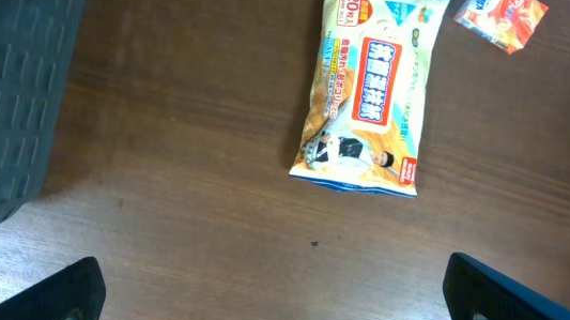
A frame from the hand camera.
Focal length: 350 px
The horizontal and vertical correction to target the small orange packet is 23.4 centimeters to the right and 4.4 centimeters up.
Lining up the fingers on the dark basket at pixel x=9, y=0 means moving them 19.1 centimeters to the left and 6.1 centimeters up.
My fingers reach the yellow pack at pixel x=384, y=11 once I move 10.9 centimeters to the right, 4.6 centimeters up and 30.8 centimeters forward.
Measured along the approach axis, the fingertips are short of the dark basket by 19.6 centimeters.
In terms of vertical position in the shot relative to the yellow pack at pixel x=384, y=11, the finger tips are further down.
